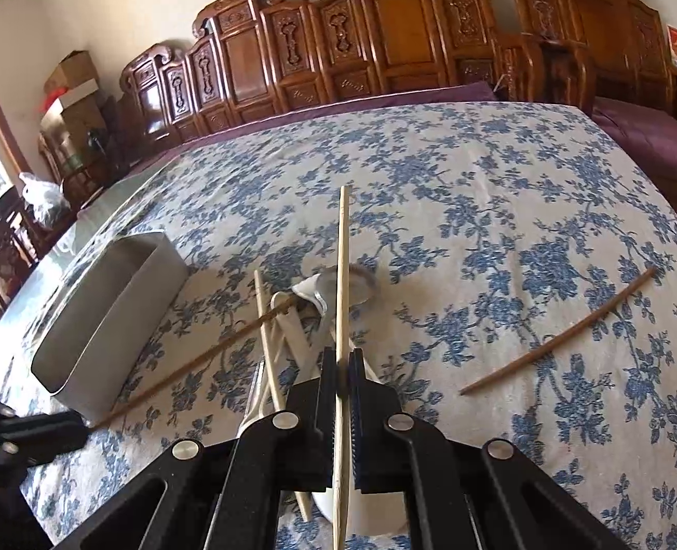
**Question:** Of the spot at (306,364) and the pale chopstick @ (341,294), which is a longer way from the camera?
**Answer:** the spot at (306,364)

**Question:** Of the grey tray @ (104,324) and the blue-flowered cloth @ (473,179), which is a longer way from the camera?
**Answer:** the blue-flowered cloth

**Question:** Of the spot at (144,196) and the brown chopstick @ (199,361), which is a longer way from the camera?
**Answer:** the spot at (144,196)

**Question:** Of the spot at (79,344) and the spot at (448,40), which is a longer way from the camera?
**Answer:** the spot at (448,40)

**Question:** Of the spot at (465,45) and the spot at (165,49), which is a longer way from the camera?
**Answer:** the spot at (165,49)

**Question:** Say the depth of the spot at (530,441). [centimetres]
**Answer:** 13.0 cm

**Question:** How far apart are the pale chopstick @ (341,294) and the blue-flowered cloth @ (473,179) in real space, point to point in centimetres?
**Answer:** 24.8 cm

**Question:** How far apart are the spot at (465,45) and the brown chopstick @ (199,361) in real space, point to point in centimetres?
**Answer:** 124.0 cm

